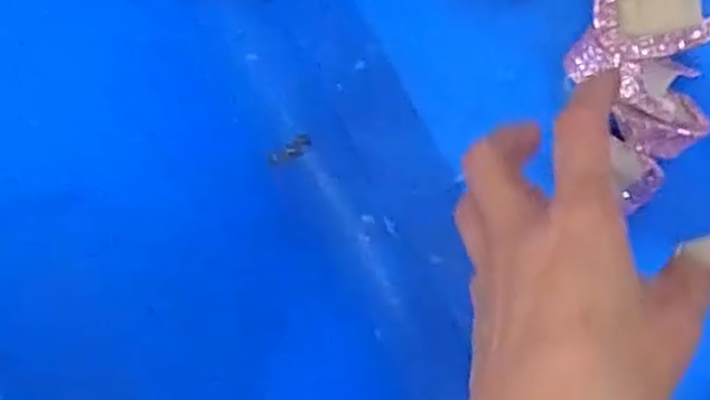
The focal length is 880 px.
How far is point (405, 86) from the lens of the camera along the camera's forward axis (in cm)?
42.0

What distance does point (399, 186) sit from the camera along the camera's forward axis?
1.371 ft

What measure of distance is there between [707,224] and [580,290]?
0.166 meters

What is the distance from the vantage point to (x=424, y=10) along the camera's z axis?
1.376ft

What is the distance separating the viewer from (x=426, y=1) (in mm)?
419

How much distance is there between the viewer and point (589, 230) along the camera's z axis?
0.861 ft

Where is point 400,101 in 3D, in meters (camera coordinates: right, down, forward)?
(0.023, -0.047, 0.421)

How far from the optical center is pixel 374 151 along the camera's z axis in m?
0.420

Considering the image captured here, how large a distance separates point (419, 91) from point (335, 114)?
0.041 m

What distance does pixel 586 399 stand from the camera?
23.5 centimetres

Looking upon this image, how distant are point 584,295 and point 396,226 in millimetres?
170

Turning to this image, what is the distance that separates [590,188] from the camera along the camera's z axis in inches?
10.65

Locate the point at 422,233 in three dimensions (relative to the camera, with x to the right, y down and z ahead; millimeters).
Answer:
(33, 16, 414)

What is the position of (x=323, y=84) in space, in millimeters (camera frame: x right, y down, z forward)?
(-14, -54, 422)

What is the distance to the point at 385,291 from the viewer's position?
39.7 cm

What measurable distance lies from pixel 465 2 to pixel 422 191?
0.092 m
